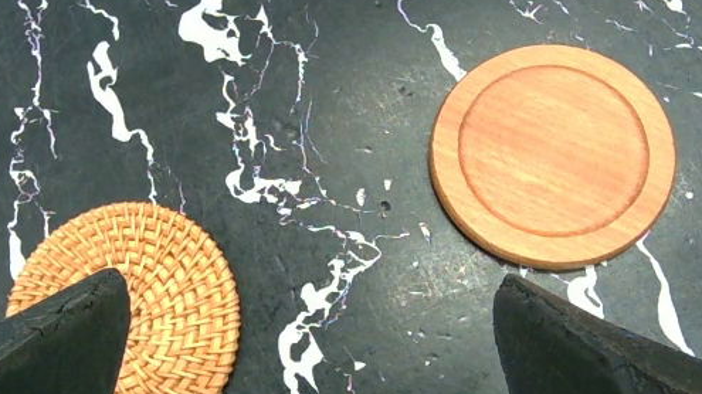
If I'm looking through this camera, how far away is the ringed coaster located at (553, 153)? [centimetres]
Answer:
The range from the camera to the ringed coaster located at (553, 153) is 23 cm.
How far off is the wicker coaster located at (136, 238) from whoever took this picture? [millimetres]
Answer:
From the lens, the wicker coaster located at (136, 238) is about 244 mm away.
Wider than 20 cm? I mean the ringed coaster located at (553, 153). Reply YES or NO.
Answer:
NO
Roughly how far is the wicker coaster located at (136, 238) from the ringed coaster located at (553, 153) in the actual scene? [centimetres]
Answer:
The vector from the wicker coaster located at (136, 238) to the ringed coaster located at (553, 153) has a length of 16 cm.
